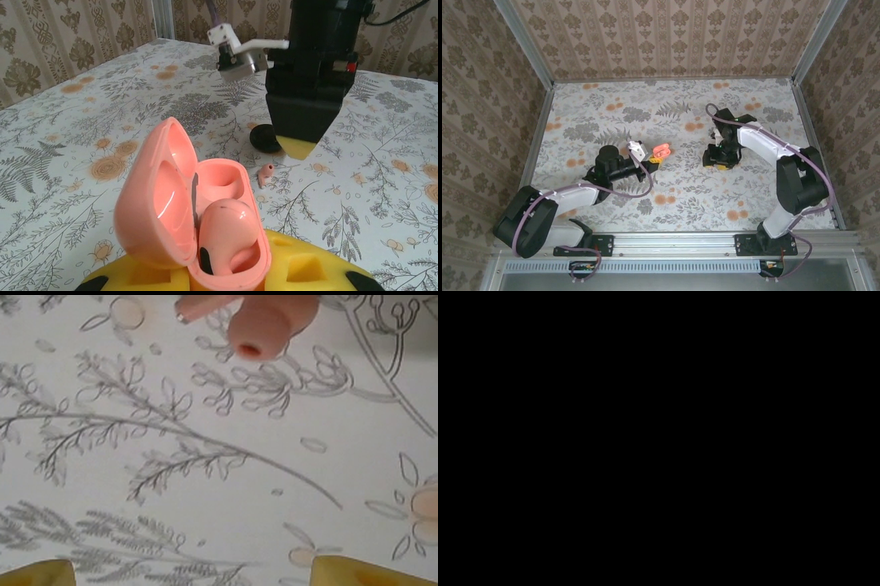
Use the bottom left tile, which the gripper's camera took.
The loose earbud at (253, 307) is located 2 in from the end effector's fingertips.
